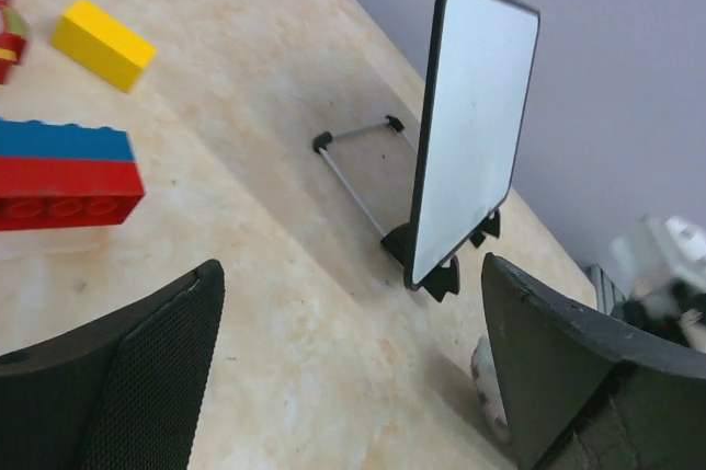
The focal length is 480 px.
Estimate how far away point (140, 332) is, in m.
0.089
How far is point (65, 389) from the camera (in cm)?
6.6
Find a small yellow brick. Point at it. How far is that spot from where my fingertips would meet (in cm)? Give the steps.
Where the fingertips would meet: at (353, 268), depth ≈ 14.9 cm
Small yellow brick: at (91, 37), depth ≈ 27.3 cm
Ahead = object depth - fingertip depth = 27.3 - 14.9 = 12.4 cm
Right of the fingertips ≈ -15.2 cm
Down from the fingertips ≈ -11.8 cm
Total distance = √(ahead² + right² + down²) = √(12.4² + (-15.2)² + (-11.8)²) = 22.9 cm
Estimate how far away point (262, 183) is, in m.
0.339
